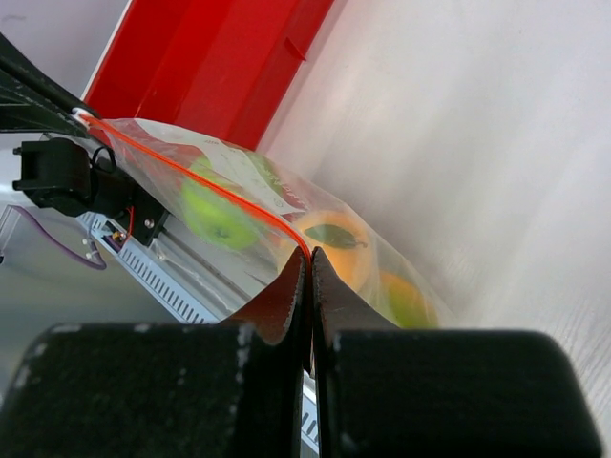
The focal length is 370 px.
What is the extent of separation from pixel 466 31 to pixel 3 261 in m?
0.840

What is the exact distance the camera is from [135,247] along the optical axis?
54.5 centimetres

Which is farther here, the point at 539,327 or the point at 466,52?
the point at 466,52

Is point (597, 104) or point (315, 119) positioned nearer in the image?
point (597, 104)

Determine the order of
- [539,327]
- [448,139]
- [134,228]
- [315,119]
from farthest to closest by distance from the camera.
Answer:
[134,228]
[315,119]
[448,139]
[539,327]

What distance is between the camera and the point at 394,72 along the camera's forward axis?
415 millimetres

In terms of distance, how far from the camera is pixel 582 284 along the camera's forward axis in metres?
0.314

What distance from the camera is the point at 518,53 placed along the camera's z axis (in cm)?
36.3

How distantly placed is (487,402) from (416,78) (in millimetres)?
420

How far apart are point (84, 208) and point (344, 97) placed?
37.9 centimetres

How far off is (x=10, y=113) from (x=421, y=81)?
36.7 centimetres

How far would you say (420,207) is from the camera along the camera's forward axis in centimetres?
38.1

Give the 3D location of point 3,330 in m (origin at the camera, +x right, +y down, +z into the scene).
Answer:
(-0.545, 0.176, 0.656)

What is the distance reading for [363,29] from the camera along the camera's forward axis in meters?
0.441

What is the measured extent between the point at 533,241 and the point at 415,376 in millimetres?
351

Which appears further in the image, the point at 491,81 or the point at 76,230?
the point at 76,230

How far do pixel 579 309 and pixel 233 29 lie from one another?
533mm

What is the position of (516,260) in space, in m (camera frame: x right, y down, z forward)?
(0.188, 0.027, 0.338)

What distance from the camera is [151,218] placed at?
1.743 ft

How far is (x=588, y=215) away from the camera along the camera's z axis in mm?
320

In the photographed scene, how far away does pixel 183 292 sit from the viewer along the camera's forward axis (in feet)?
1.621

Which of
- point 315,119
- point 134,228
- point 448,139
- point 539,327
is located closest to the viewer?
point 539,327

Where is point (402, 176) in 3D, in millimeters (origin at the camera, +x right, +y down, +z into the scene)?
(97, -58, 393)
